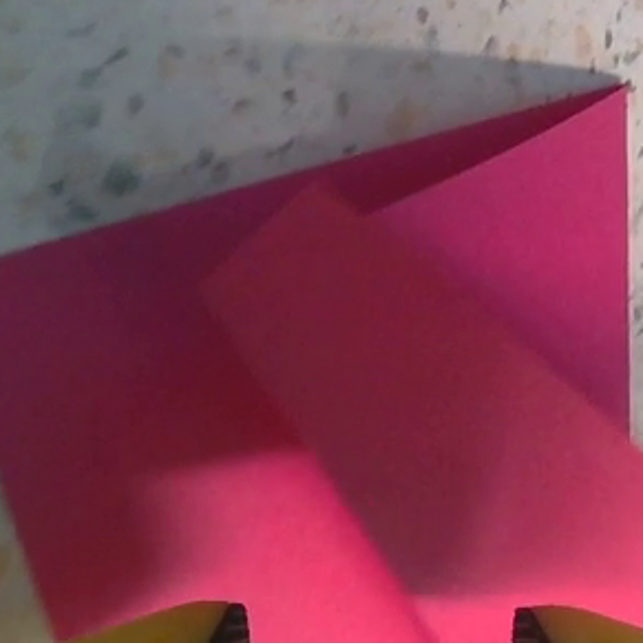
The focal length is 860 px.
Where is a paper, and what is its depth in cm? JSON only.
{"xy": [509, 496], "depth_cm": 10.8}
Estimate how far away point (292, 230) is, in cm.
9.6
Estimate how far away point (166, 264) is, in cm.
9.0
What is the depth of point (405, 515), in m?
0.10
